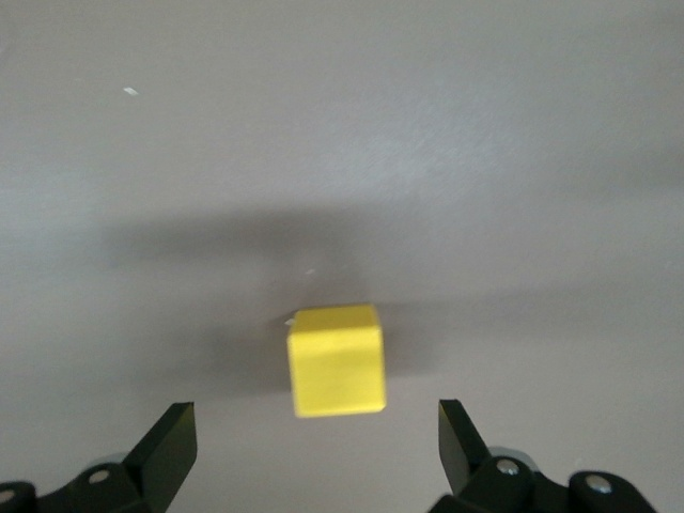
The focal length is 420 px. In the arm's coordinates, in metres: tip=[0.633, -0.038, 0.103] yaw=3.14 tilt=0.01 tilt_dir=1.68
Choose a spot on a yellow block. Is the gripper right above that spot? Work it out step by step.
Yellow block: pixel (333, 342)
Where the gripper would land: (324, 346)
Gap right in the picture ~ 0.006 m
Gap up in the picture ~ 0.002 m
Picture right, in the arm's axes = (cos(yaw), sin(yaw)) = (cos(3.14), sin(3.14)) = (-1.000, 0.002)
Picture up, in the arm's axes = (-sin(yaw), cos(yaw)) = (-0.002, -1.000)
Move = gap right * picture right + gap up * picture up = 0.006 * (-1.000, 0.002) + 0.002 * (-0.002, -1.000) = (-0.006, -0.002) m
Goal = tip + move = (0.633, -0.038) + (-0.006, -0.002) = (0.627, -0.040) m
Length of the move = sqrt((-0.006)**2 + (-0.002)**2) = 0.006 m
Lined up (within 0.02 m)? 0.006 < 0.02, so yes
